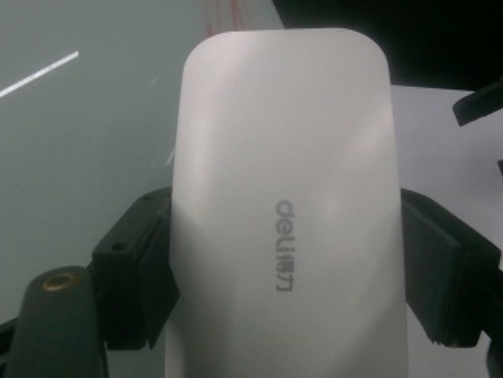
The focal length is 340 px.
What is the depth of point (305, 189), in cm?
8.4
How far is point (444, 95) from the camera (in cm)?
47.6
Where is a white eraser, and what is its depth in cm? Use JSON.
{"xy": [286, 257], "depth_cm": 8.2}
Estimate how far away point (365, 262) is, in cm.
8.2
